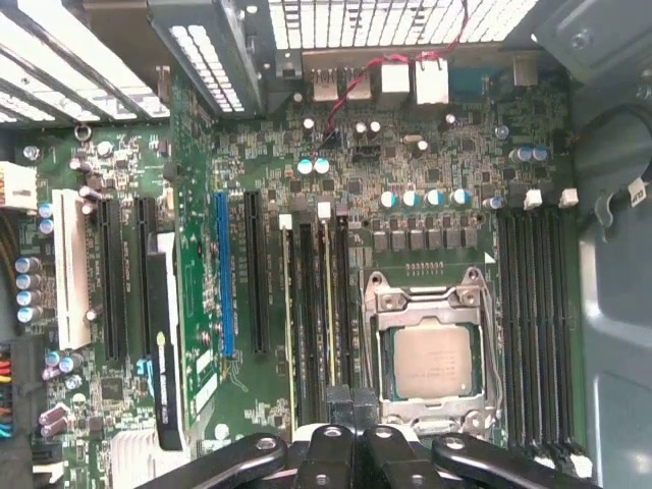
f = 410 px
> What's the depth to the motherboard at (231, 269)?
23.0cm
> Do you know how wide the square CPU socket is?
4.4cm
